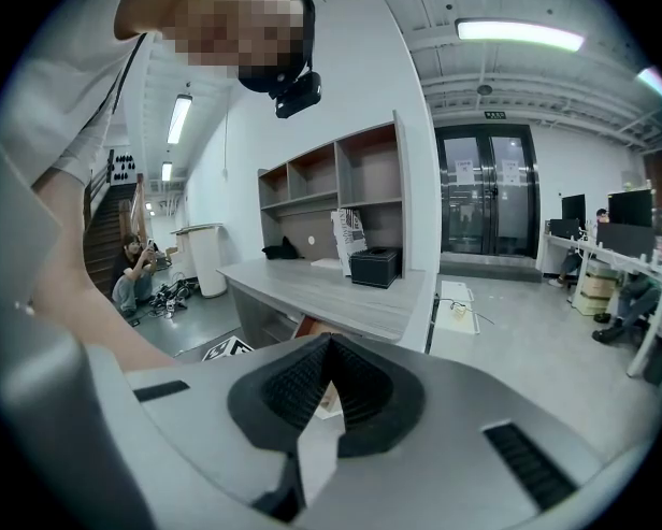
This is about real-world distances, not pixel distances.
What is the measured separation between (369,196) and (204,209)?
2.931 m

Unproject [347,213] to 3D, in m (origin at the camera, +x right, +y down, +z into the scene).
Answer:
(0.065, -0.201, 0.611)

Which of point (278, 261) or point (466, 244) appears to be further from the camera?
point (466, 244)

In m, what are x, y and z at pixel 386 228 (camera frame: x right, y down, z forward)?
(0.242, -0.159, 0.675)

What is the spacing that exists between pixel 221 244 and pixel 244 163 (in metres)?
1.228

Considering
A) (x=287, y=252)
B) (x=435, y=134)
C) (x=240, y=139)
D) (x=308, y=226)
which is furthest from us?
(x=435, y=134)

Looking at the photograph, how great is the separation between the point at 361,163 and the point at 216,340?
52.60 inches

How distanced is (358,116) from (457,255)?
9.619 ft

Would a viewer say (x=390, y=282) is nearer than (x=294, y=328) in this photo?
Yes

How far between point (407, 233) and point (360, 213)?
0.880ft

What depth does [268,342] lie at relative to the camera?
109.8 centimetres

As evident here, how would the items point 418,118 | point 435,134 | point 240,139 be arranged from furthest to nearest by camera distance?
1. point 435,134
2. point 240,139
3. point 418,118

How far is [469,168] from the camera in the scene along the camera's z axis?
6.803 feet

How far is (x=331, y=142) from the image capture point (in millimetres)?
582

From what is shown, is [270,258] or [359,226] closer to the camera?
[359,226]

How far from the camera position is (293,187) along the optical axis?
80.5 centimetres

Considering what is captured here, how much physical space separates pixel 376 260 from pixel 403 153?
0.396 m

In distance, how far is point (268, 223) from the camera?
1042 mm

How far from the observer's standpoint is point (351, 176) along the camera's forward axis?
0.680 meters

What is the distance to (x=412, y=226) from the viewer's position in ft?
1.991

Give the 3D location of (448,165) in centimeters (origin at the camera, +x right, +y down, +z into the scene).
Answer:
(215.9, -180.8, 226.6)

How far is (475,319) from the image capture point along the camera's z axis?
2.686 feet

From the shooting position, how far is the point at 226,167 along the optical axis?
4.933ft
